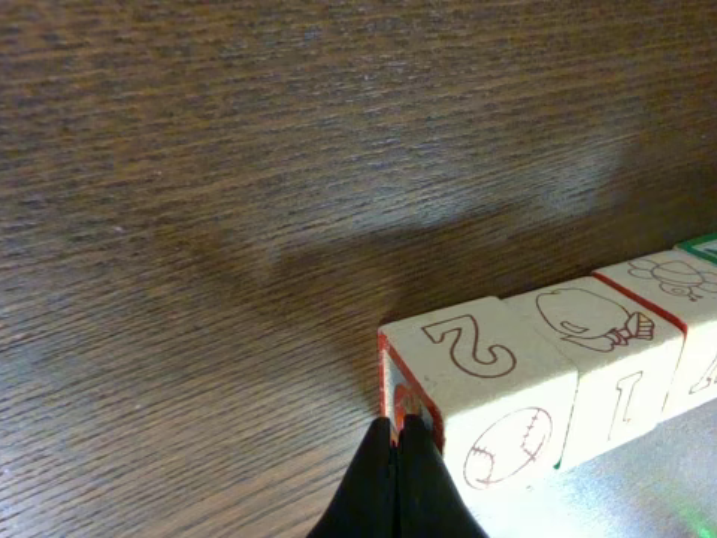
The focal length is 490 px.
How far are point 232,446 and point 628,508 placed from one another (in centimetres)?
18.4

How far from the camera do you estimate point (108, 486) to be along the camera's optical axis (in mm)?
99

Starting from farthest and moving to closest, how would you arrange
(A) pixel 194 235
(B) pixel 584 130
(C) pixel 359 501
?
(B) pixel 584 130
(A) pixel 194 235
(C) pixel 359 501

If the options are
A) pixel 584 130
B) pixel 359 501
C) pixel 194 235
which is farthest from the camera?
pixel 584 130

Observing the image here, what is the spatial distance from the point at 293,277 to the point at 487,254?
1.77 inches

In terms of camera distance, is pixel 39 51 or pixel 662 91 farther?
pixel 662 91

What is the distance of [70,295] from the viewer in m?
0.081

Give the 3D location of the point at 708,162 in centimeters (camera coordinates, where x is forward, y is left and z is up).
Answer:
(12.5, -9.7, 3.0)

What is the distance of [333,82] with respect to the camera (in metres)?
0.082

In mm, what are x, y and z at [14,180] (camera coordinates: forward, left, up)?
(72, 48, 12)

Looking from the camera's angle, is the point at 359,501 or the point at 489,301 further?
the point at 489,301

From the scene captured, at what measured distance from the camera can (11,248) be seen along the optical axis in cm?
7.6

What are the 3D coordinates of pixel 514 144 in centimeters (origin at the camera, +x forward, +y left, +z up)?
(10.0, -3.3, 2.6)

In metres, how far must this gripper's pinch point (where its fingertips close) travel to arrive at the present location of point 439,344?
0.021

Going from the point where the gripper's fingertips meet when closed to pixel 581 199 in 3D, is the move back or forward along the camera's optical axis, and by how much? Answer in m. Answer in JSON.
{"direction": "forward", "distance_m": 0.018}

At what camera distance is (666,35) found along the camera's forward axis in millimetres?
102

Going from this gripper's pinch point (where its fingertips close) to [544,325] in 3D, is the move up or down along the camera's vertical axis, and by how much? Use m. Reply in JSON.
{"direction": "up", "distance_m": 0.021}

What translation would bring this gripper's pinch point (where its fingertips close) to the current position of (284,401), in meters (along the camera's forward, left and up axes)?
(0.011, 0.023, 0.006)

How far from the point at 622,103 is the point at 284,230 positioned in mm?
81

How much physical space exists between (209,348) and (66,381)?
0.023 m

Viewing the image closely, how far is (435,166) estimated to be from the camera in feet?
0.312

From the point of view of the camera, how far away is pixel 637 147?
0.113 meters

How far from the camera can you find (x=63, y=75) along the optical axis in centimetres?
6.9

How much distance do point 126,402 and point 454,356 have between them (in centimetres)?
6.2

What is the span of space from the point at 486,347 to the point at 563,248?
3.9 cm

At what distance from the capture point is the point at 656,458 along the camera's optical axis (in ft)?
0.623

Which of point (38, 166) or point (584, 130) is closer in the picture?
point (38, 166)
